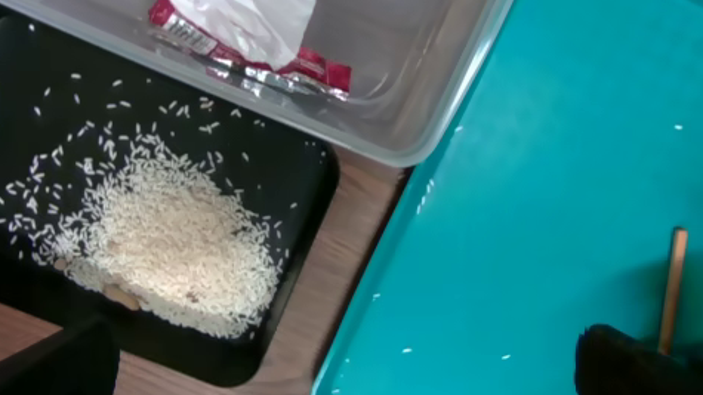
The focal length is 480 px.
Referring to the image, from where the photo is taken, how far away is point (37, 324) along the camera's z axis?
0.369 metres

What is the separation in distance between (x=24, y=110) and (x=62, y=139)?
33 millimetres

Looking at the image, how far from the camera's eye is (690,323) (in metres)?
0.361

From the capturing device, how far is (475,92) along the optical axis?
32.6cm

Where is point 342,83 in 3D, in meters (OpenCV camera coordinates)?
(-0.005, -0.068, 0.283)

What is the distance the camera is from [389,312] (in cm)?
36.3

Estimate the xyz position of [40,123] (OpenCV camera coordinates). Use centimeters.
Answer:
(-21.8, -5.2, 33.2)

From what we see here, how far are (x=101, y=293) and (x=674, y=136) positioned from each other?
426 mm

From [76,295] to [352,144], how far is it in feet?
0.838

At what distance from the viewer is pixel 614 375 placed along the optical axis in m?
0.085

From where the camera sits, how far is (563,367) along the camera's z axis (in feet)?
1.215

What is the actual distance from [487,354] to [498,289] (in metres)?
0.052

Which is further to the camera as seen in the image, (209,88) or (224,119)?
(224,119)

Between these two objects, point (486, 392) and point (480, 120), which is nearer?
point (480, 120)

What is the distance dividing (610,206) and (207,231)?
28.9cm

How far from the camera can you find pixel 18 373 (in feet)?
0.229

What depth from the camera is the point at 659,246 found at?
34.8 cm

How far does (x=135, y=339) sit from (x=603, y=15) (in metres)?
0.393

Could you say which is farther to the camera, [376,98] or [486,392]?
[486,392]

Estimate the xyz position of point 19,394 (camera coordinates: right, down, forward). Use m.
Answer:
(-0.047, 0.028, 0.069)

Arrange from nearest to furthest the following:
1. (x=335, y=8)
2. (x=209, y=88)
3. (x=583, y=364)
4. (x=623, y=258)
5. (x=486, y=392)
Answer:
(x=583, y=364)
(x=209, y=88)
(x=335, y=8)
(x=623, y=258)
(x=486, y=392)

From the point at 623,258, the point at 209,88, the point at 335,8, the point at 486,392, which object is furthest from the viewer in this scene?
the point at 486,392

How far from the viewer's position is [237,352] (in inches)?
14.43
